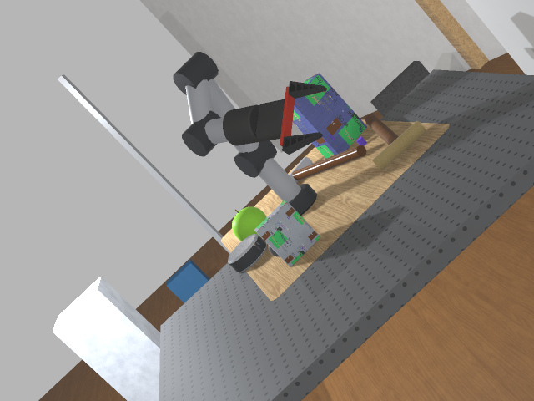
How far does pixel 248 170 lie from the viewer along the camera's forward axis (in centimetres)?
162.4

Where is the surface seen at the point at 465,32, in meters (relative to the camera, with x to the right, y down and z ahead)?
(1.118, -0.945, 4.433)

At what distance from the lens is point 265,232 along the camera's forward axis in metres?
1.41

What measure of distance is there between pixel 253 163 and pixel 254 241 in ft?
0.52

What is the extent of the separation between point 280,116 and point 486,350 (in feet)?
4.22

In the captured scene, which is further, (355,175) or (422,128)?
(355,175)

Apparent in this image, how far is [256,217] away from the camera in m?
1.69

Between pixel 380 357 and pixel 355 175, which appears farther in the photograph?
pixel 380 357

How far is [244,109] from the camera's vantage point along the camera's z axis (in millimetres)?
1426

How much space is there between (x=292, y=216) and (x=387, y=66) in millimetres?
3830

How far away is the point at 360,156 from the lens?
1621 mm

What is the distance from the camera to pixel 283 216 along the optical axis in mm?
1414

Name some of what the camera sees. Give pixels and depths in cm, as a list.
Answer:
- box (327, 119): 175.5 cm
- hammer (393, 139): 147.4 cm

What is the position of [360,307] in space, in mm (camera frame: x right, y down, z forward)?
(129, 146, 1083)

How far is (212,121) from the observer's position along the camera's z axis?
1.48 metres

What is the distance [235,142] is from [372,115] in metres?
0.42

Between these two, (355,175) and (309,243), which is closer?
(309,243)

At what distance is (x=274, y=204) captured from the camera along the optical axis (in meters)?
1.88
